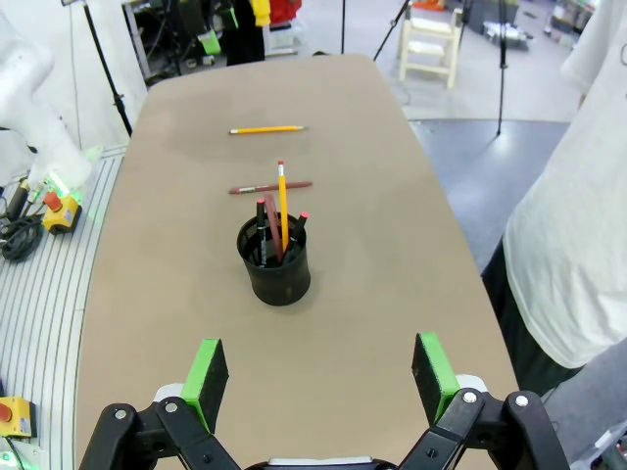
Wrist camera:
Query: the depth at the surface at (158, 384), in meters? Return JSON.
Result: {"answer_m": 0.410}
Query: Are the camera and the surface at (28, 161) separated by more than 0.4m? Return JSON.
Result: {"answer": true}
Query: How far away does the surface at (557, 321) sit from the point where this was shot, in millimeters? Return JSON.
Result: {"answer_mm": 480}
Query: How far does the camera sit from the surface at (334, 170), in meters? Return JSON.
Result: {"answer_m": 0.611}
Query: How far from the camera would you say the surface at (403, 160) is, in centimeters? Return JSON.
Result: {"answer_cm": 62.3}
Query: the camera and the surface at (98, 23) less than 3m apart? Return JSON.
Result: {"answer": true}
